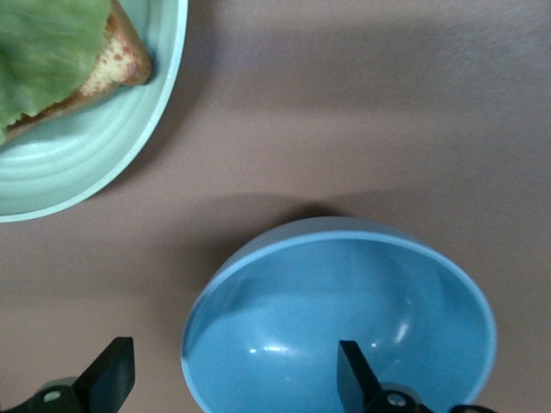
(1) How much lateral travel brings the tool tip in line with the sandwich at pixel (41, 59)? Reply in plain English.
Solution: About 2.7 inches to the left.
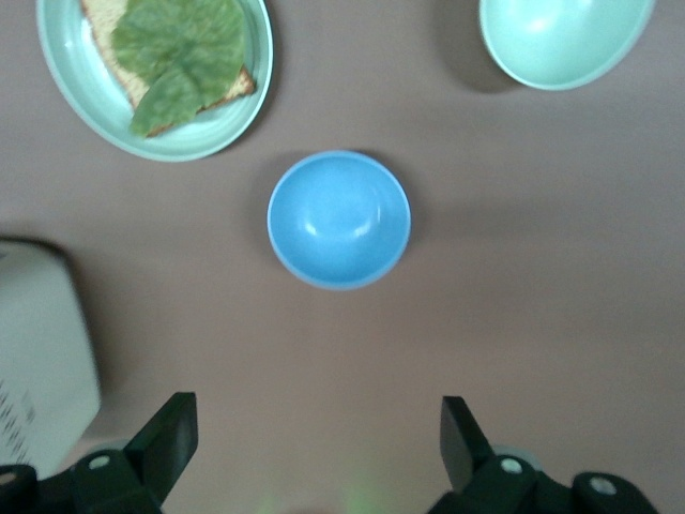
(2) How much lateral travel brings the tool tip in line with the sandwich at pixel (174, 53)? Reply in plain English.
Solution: About 5.4 inches to the left.
